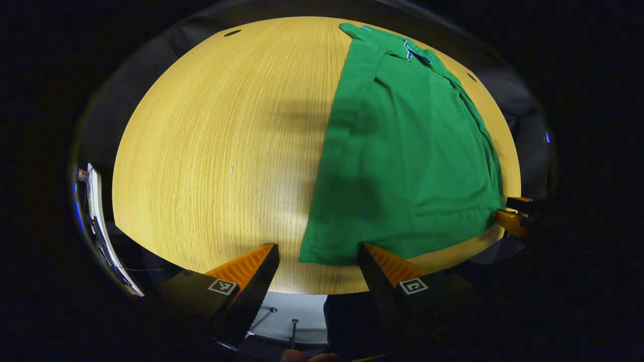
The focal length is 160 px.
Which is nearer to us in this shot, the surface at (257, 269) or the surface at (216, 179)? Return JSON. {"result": "surface at (257, 269)"}
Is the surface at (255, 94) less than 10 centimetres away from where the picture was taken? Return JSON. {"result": false}
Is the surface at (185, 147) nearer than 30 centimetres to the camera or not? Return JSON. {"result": true}
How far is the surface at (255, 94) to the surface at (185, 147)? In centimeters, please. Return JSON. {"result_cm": 12.1}
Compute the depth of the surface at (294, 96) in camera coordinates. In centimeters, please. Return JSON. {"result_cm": 16.7}
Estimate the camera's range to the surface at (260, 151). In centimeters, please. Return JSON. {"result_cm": 15.8}
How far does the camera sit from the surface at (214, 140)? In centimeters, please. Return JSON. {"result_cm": 15.4}
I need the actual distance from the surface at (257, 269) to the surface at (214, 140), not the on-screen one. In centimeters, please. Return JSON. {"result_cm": 16.3}
